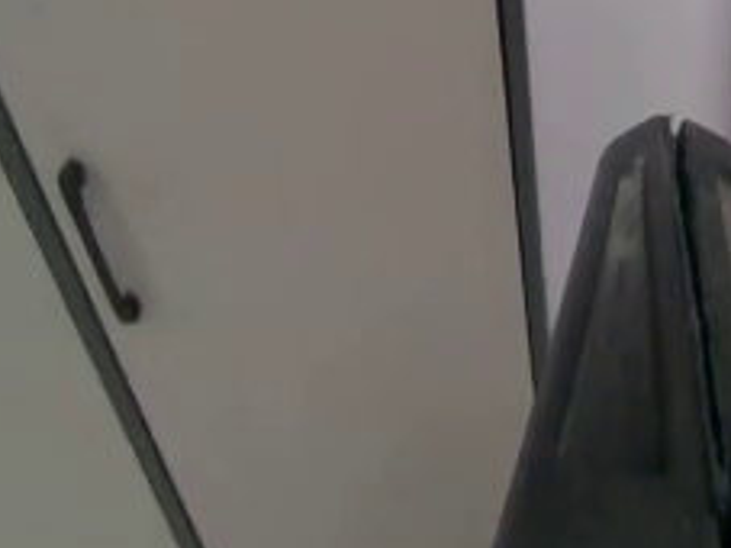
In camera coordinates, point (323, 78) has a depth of 18.1 inches.
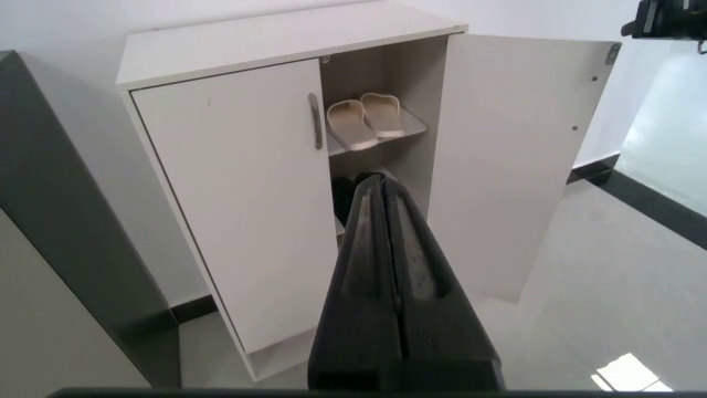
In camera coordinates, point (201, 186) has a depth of 19.1 inches.
